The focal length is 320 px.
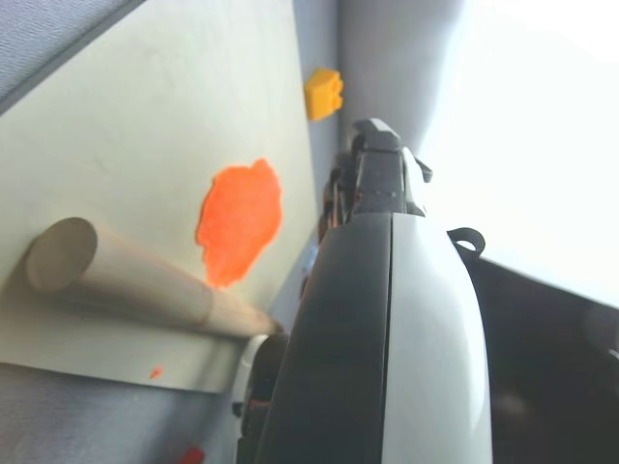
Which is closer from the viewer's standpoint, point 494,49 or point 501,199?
point 494,49

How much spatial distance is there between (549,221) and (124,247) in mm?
462

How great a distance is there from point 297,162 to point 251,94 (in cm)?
10.0

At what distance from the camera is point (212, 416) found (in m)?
0.327

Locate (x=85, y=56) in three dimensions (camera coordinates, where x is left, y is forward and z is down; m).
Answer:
(0.081, 0.097, -0.061)

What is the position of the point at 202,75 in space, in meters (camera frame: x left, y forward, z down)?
(0.062, 0.146, -0.079)

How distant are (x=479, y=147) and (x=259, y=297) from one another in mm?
291

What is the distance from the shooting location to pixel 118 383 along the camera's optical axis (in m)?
0.177

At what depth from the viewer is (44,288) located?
0.100m

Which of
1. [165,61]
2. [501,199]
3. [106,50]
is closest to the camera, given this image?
[106,50]

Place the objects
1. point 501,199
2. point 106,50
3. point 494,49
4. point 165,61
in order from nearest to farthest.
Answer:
point 106,50
point 165,61
point 494,49
point 501,199

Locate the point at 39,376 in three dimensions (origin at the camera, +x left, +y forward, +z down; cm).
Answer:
(12.7, 12.9, 5.7)

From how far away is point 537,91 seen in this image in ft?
0.916

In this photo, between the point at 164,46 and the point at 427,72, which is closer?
the point at 164,46

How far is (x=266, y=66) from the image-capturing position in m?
0.189

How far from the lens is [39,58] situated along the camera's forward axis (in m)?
0.090

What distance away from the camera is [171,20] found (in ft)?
0.395

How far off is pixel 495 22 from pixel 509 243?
0.313 meters

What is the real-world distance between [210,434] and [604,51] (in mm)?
517

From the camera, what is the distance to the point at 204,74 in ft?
0.482

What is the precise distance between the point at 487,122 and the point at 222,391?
1.288 feet

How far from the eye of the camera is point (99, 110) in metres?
0.108

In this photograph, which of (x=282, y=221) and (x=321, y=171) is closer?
(x=282, y=221)
